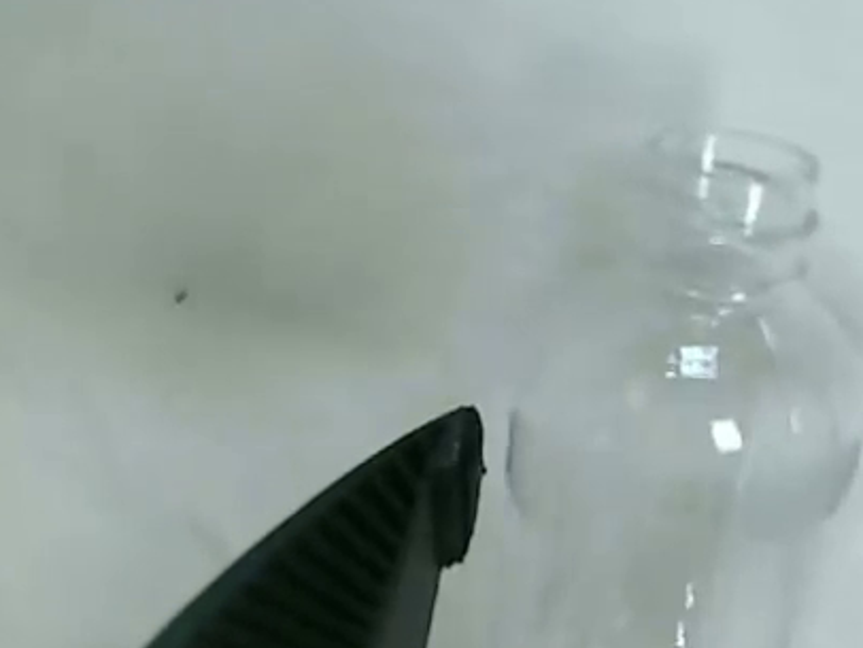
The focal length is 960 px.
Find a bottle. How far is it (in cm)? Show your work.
Pixel: (662, 445)
Opposite edges: (509, 483), (829, 510)
Span in the image = sqrt((829 - 509)^2 + (510 - 483)^2) = 321 px
True span: about 5.1 cm
Distance = focal length * true span / span in the image = 960 * 5.1 / 321 = 15.3 cm
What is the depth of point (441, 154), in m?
0.133
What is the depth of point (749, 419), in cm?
14.5
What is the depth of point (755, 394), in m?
0.144
